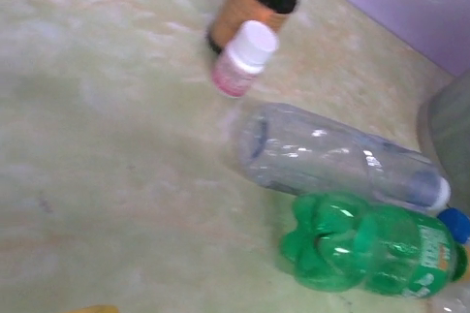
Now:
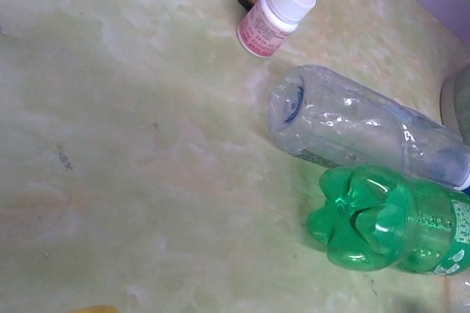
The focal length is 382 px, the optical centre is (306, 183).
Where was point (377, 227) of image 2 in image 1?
[339, 250]
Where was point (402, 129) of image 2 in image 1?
[366, 156]
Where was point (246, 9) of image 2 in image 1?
[217, 55]
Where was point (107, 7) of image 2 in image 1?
[85, 64]
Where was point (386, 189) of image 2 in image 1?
[349, 214]
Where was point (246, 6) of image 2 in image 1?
[218, 52]
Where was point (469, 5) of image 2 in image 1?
[443, 32]
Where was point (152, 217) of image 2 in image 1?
[127, 252]
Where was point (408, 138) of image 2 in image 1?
[374, 164]
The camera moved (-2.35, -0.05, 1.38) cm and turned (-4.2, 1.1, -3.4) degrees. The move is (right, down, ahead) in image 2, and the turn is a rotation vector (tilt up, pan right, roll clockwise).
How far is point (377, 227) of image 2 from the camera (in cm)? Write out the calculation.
Match in image 1: (339, 250)
Lens distortion: small
Corrected for the turn = (339, 250) rotated by (4.2, -1.1, 3.4) degrees = (328, 223)
Disparity in x = 328 − 377 = -49 px
Pixels from centre = 328 − 306 = 22 px
Depth = (focal length × move right − pixels from centre × move ahead) / disparity = (382 × (-2.35) − 22 × 1.38) / (-49) = (-897.7 − 30.36) / (-49) = -928.06 / (-49) = 18.9 cm
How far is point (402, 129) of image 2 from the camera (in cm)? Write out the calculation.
Match in image 1: (366, 156)
Lens distortion: small
Corrected for the turn = (366, 156) rotated by (4.2, -1.1, 3.4) degrees = (361, 131)
Disparity in x = 361 − 402 = -41 px
Pixels from centre = 361 − 306 = 55 px
Depth = (focal length × move right − pixels from centre × move ahead) / disparity = (382 × (-2.35) − 55 × 1.38) / (-41) = (-897.7 − 75.9) / (-41) = -973.6 / (-41) = 23.7 cm
